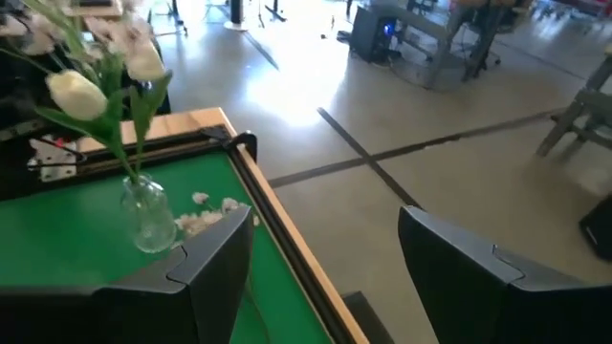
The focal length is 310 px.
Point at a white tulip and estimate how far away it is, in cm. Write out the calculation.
Location: (76, 93)
Endpoints: (61, 109), (89, 80)
Span in pixels = √((89 - 61)² + (109 - 80)²) = 40 px
True span ≈ 3.3 cm
Distance from the camera = focal length × true span / span in pixels = 310 × 3.3 / 40 = 25.6 cm
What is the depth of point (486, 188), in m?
2.008
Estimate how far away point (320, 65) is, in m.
3.227
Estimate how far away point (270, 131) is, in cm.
223.1
